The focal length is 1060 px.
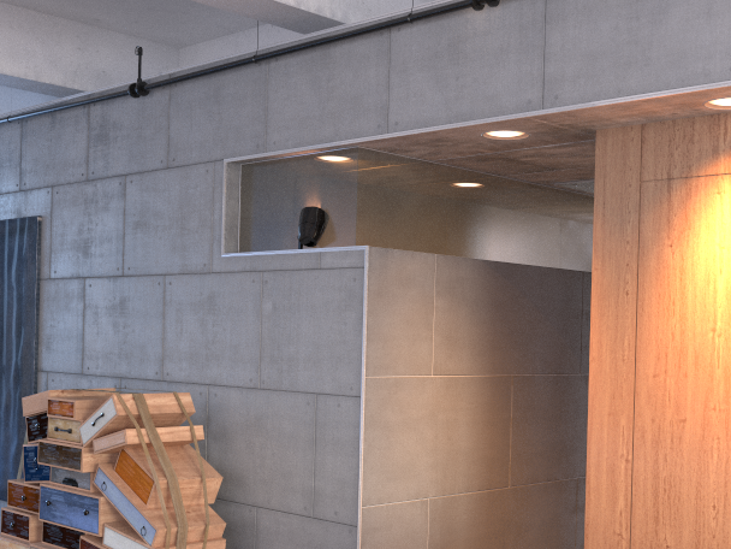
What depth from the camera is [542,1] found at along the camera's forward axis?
197 inches

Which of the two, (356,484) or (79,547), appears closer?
(356,484)

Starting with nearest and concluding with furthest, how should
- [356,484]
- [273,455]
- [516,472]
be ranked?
1. [356,484]
2. [273,455]
3. [516,472]

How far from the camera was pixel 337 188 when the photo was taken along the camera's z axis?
6081 mm

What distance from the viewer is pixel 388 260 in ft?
19.2

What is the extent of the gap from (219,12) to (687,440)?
4767 millimetres

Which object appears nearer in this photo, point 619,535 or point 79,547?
point 619,535

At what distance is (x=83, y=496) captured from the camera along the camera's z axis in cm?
622

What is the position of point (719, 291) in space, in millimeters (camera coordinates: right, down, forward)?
(1610, 79, 4783)

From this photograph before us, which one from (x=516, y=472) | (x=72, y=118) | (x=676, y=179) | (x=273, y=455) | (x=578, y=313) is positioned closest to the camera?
(x=676, y=179)

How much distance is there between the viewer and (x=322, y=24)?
249 inches

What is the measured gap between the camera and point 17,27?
7927 mm

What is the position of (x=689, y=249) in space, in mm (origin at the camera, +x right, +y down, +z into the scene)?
(1504, -115, 4902)

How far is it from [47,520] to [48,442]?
1.61ft

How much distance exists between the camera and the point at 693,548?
15.7 ft

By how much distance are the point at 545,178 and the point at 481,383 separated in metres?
1.47

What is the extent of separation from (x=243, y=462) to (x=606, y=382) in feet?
7.67

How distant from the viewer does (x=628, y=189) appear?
516cm

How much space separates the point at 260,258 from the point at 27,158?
9.87ft

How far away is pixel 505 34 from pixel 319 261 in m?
1.65

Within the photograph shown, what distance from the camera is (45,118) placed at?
8.29 meters

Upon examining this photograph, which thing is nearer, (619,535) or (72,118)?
(619,535)

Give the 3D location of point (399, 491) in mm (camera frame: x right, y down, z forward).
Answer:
(192, 1210, 5870)
